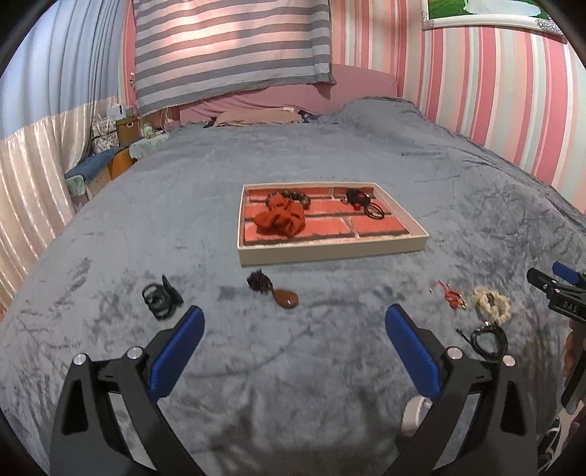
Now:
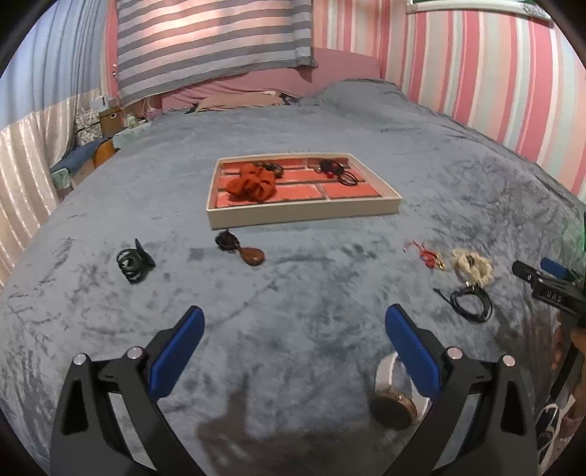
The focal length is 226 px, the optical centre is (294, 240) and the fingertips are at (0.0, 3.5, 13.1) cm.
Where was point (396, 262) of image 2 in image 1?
[423, 304]
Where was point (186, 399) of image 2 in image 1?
[224, 439]
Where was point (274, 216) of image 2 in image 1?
[305, 255]
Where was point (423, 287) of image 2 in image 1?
[447, 329]
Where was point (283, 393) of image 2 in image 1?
[319, 435]
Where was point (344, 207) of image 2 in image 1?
[373, 246]
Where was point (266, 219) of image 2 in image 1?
[297, 257]
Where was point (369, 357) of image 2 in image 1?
[397, 399]
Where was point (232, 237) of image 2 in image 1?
[265, 278]
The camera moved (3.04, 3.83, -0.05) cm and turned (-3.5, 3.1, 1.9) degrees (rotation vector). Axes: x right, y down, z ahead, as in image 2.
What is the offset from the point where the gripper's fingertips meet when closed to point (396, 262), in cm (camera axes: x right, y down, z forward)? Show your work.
Match in image 1: (423, 304)
Lens distortion: too large to triangulate
Depth ≈ 29.9 cm
Right of the camera ≈ 14.6 cm
Down from the camera ≈ 3.2 cm
Offset = (right, down, depth) − fingertips = (14.6, 3.2, 29.9) − (0.0, 3.5, 13.1) = (14.6, -0.3, 16.8) cm
Would closing now pinch that exact spot? no
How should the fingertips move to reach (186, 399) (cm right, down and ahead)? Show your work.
Match in image 1: (224, 439)
Lens distortion: too large to triangulate
Depth ≈ 14.9 cm
Right of the camera ≈ -9.7 cm
Down from the camera ≈ 14.4 cm
Offset = (right, down, depth) − fingertips = (-9.7, 14.4, 14.9) − (0.0, 3.5, 13.1) = (-9.7, 10.9, 1.8) cm
Would closing now pinch that exact spot? no
